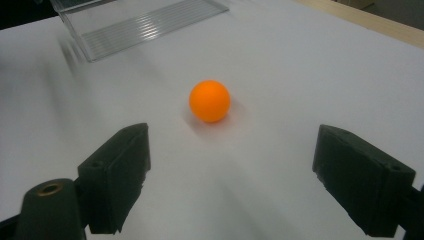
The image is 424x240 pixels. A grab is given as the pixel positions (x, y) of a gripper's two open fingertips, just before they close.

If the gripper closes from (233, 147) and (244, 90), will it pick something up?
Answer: No

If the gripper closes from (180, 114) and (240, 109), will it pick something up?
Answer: Yes

